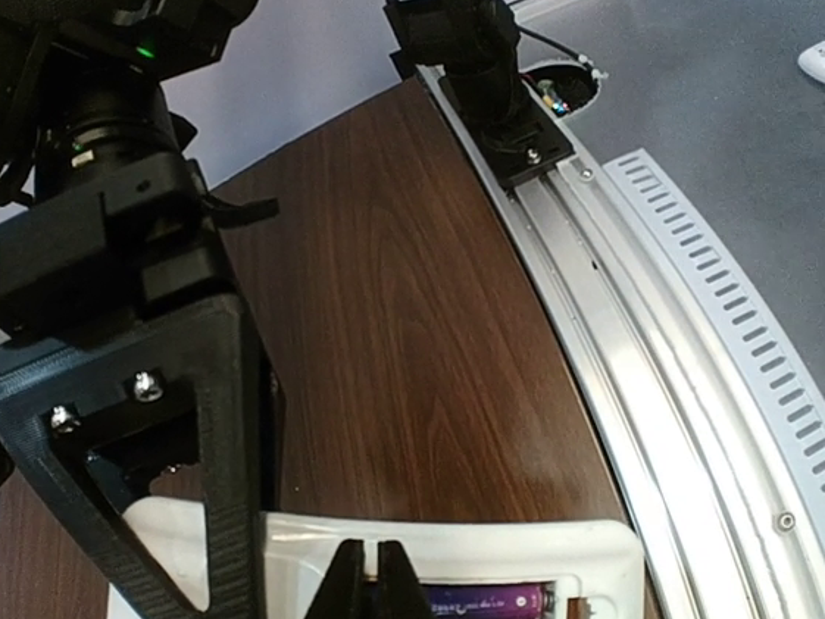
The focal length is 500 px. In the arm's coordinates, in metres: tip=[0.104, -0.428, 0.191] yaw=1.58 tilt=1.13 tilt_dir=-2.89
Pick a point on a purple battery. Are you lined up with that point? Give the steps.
Purple battery: pixel (490, 606)
Going straight down, the gripper lands at: (376, 561)
Offset right in the image ≈ 0.020 m
Offset up in the image ≈ -0.011 m
Image right, in the arm's axes = (cos(yaw), sin(yaw)) = (cos(1.58), sin(1.58)) = (-0.009, 1.000)
Image up, in the arm's axes = (-sin(yaw), cos(yaw)) = (-1.000, -0.009)
Move = offset right × image right + offset up × image up = 0.020 × (-0.009, 1.000) + (-0.011) × (-1.000, -0.009) = (0.011, 0.020) m
Target = tip + move = (0.104, -0.428) + (0.011, 0.020) = (0.115, -0.408) m
Distance to move = √(0.011² + 0.020²) = 0.023 m
Lined up (within 0.02 m)? 0.023 ≥ 0.02, so no
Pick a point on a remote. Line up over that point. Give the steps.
Remote: pixel (472, 547)
Going straight down, the gripper lands at: (376, 561)
Offset right in the image ≈ 0.017 m
Offset up in the image ≈ 0.003 m
Image right, in the arm's axes = (cos(yaw), sin(yaw)) = (cos(1.58), sin(1.58)) = (-0.009, 1.000)
Image up, in the arm's axes = (-sin(yaw), cos(yaw)) = (-1.000, -0.009)
Move = offset right × image right + offset up × image up = 0.017 × (-0.009, 1.000) + 0.003 × (-1.000, -0.009) = (-0.003, 0.017) m
Target = tip + move = (0.104, -0.428) + (-0.003, 0.017) = (0.101, -0.411) m
Distance to move = √((-0.003)² + 0.017²) = 0.017 m
Lined up to begin with (within 0.02 m)? 0.017 < 0.02, so yes
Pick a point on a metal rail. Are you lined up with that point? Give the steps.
Metal rail: pixel (649, 305)
Going straight down, the gripper lands at: (376, 561)
Offset right in the image ≈ 0.101 m
Offset up in the image ≈ 0.152 m
Image right, in the arm's axes = (cos(yaw), sin(yaw)) = (cos(1.58), sin(1.58)) = (-0.009, 1.000)
Image up, in the arm's axes = (-sin(yaw), cos(yaw)) = (-1.000, -0.009)
Move = offset right × image right + offset up × image up = 0.101 × (-0.009, 1.000) + 0.152 × (-1.000, -0.009) = (-0.153, 0.100) m
Target = tip + move = (0.104, -0.428) + (-0.153, 0.100) = (-0.049, -0.328) m
Distance to move = √((-0.153)² + 0.100²) = 0.183 m
Lined up (within 0.02 m)? 0.183 ≥ 0.02, so no
